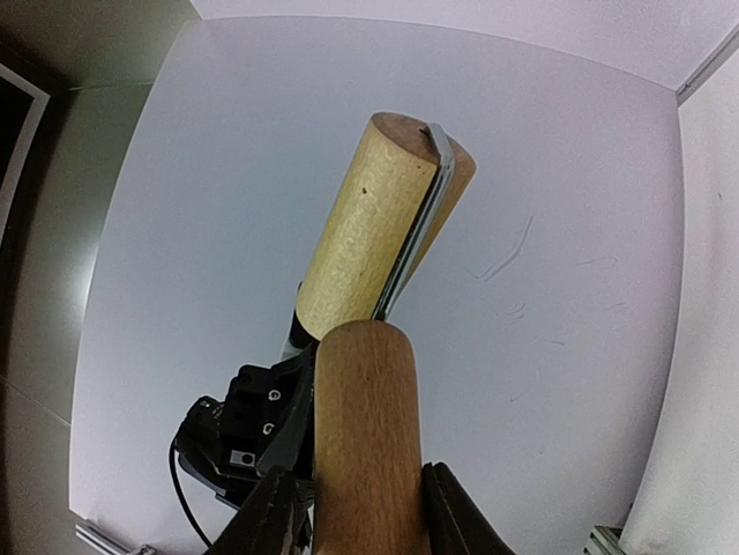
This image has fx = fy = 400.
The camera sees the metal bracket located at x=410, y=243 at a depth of 5 inches.
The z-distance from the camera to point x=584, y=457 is 19 inches.
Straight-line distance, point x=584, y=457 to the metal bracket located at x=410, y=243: 21 inches.
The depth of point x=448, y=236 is 21 inches.
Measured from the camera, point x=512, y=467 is 19 inches away.
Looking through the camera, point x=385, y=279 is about 6 inches away.
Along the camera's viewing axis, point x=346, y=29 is 24 inches out.
